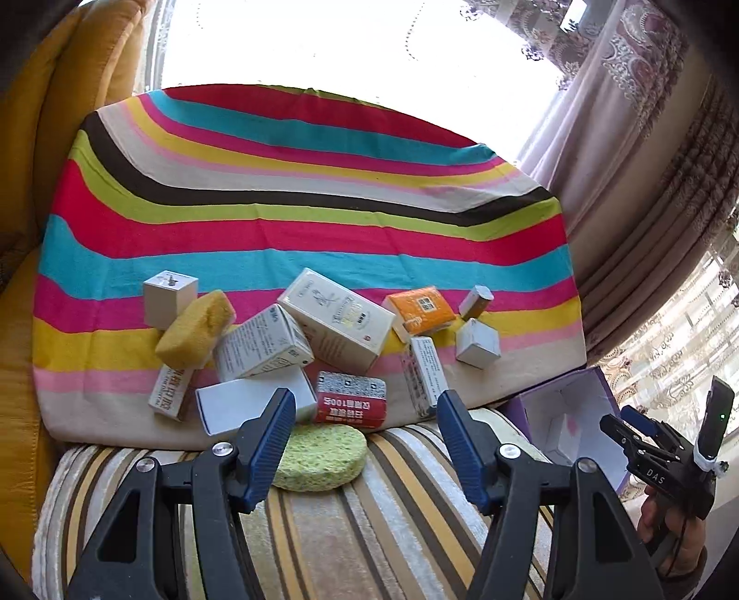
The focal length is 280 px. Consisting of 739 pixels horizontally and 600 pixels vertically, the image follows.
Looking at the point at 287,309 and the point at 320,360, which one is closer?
the point at 287,309

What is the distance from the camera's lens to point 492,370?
32.5 centimetres

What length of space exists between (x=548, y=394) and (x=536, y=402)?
52mm

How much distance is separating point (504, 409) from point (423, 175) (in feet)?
1.753

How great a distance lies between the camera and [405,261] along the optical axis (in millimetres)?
392

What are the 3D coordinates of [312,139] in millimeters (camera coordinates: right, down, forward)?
(-110, -380, 507)

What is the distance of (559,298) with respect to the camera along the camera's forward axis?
18.39 inches

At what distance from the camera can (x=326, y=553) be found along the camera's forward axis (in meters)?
0.110

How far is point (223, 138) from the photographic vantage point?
1.371 ft

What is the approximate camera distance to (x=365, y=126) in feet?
1.736

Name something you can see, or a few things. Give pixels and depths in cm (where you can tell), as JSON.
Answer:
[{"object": "green sponge", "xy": [319, 457], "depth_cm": 16.2}, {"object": "yellow sponge", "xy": [196, 330], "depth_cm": 17.4}, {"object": "red box", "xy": [354, 406], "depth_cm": 21.4}, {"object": "orange pack", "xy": [418, 312], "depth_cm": 30.1}, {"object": "yellow sofa cushion", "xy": [56, 116]}, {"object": "striped cloth", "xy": [296, 240], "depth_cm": 35.1}]

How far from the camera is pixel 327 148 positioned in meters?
0.527

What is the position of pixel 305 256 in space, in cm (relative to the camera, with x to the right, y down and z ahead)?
(-7.2, -7.7, 34.0)

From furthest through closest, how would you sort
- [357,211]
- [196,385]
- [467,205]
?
[467,205]
[357,211]
[196,385]

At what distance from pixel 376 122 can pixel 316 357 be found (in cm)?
55.6

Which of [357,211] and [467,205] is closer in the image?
[357,211]

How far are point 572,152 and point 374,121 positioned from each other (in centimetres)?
45.2

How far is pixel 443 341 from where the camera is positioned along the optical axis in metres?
0.325
